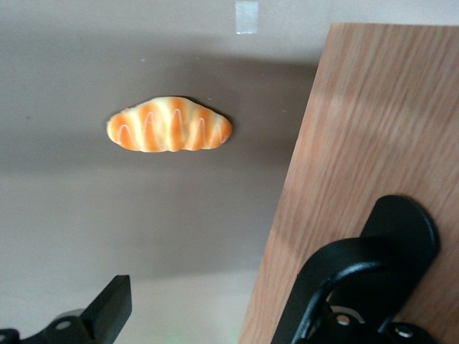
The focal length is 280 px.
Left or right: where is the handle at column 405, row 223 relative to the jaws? The answer is right.
